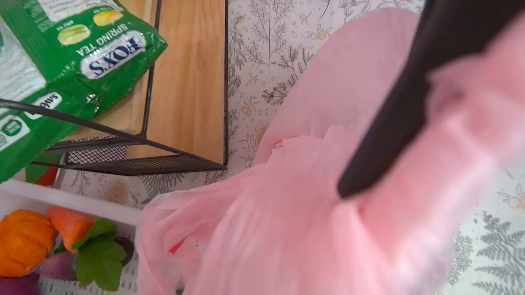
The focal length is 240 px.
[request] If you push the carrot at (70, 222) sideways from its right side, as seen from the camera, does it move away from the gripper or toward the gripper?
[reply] away from the gripper
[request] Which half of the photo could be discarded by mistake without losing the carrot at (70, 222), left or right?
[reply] right
